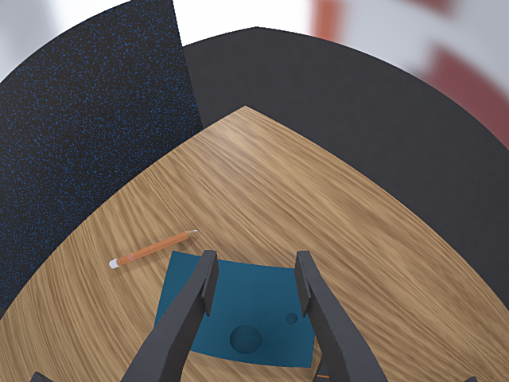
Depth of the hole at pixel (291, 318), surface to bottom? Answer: 0.5 centimeters
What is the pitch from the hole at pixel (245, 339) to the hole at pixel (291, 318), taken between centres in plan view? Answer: 5.0 centimeters
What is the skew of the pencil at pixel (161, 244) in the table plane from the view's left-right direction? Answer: 25°
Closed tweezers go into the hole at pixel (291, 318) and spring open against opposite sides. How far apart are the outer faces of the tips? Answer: 1.2 centimeters
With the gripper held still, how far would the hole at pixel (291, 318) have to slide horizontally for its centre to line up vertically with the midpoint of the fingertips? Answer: 4.7 centimeters
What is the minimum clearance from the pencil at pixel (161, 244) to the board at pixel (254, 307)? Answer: 1.0 centimeters
